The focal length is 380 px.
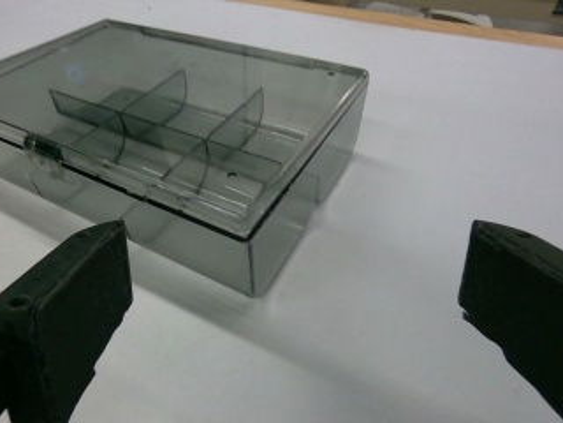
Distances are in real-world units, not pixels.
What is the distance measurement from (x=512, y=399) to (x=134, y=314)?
138 mm

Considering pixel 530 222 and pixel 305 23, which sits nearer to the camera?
pixel 530 222

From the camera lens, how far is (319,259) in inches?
6.72

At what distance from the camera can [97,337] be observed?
7.6cm

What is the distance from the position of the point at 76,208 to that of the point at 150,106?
0.099 meters

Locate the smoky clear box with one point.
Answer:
(152, 150)

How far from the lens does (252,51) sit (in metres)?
0.216

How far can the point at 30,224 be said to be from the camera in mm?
183

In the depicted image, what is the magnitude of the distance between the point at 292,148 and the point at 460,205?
9.5cm

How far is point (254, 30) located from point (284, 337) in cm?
30.7

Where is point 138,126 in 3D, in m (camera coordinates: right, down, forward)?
(-0.087, -0.052, 0.227)

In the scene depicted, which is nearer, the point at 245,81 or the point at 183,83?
the point at 245,81

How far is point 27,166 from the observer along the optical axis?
17.5 cm

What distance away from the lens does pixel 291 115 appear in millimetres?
228

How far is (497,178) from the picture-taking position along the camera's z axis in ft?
0.688

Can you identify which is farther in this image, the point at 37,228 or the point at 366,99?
the point at 366,99

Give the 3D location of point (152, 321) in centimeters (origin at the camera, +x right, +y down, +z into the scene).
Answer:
(-5.1, 4.4, 14.9)

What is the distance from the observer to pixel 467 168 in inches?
8.51
